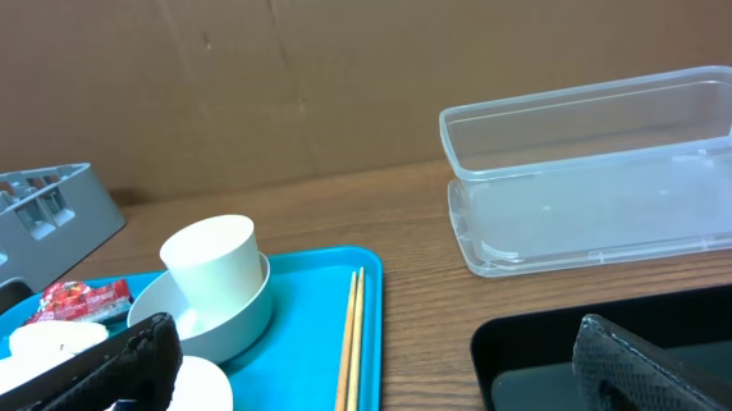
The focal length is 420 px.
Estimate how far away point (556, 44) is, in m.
0.55
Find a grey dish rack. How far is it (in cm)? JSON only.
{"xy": [44, 213], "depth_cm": 51.6}
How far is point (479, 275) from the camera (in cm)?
37.9
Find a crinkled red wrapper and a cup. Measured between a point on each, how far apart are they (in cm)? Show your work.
Crinkled red wrapper: pixel (73, 301), depth ≈ 40.8 cm
Cup: pixel (209, 254), depth ≈ 34.2 cm
Offset across the image ≈ 17.3 cm
Depth offset = 40.8 − 34.2 = 6.6 cm
Straight-line distance = √(offset across the image² + depth offset²) = √(17.3² + 6.6²) = 18.5 cm
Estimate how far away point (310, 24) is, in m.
0.55
